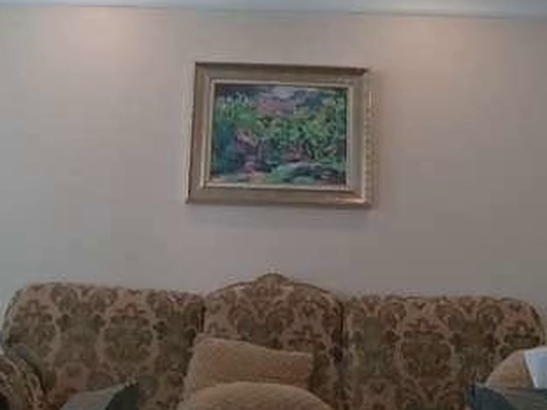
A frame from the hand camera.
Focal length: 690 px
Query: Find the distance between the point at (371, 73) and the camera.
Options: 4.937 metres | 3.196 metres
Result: 3.196 metres
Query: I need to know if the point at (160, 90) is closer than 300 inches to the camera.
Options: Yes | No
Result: Yes
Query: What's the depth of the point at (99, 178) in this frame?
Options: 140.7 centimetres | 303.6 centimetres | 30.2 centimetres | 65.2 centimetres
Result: 303.6 centimetres
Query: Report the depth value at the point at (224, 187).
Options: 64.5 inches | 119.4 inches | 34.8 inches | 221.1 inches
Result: 119.4 inches
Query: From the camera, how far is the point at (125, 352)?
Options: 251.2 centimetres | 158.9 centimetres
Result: 251.2 centimetres
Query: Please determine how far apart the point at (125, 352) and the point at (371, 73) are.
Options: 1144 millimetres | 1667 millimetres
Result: 1667 millimetres
